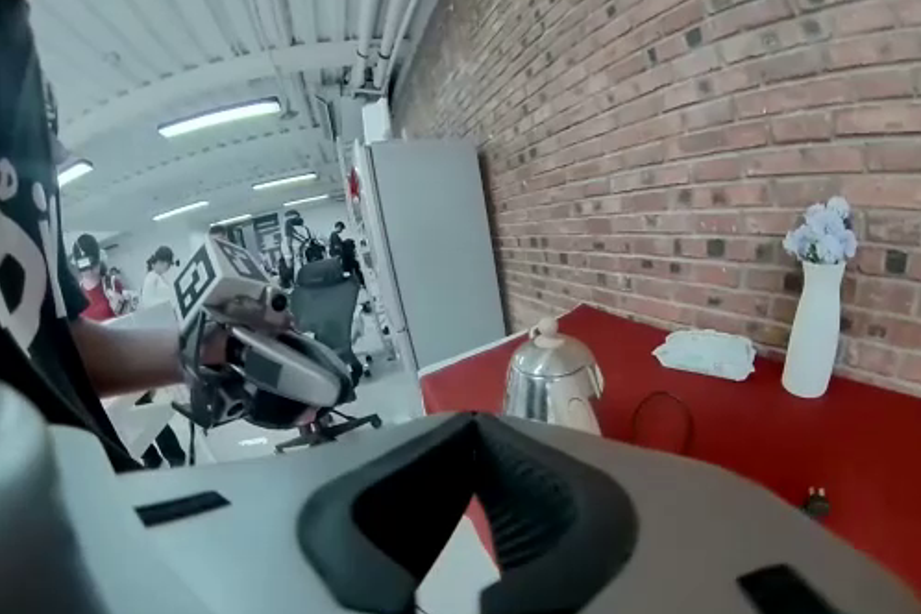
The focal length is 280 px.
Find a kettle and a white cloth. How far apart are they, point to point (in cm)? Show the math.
Kettle: at (553, 374), depth ≈ 28.6 cm
White cloth: at (703, 354), depth ≈ 45.5 cm
Gap across the image ≈ 37.9 cm
Depth gap = 45.5 - 28.6 = 16.9 cm
Distance = sqrt(gap across the image^2 + depth gap^2) = sqrt(37.9^2 + 16.9^2) = 41.5 cm
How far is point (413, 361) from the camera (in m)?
1.26
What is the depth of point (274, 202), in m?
3.69
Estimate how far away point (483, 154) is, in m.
1.35
